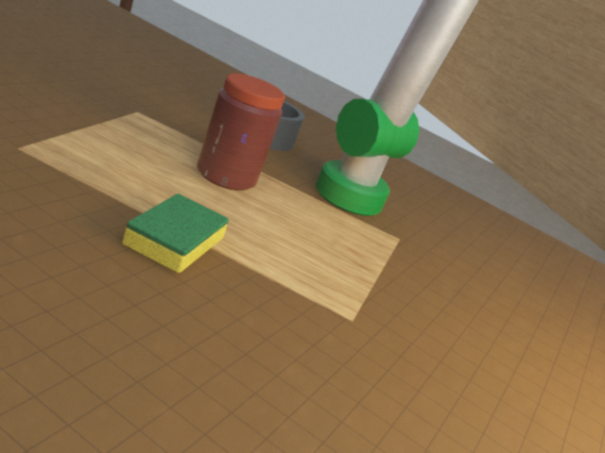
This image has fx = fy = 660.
Camera-to-jar at [240, 132] range? Tell me briefly. -> About 737 millimeters.
I'd like the distance from the camera to the sponge at [175, 232]. Tell me briefly. -> Depth: 599 millimeters.
depth of the spot at [88, 157]
Tell me briefly. -> Estimated at 723 millimeters.
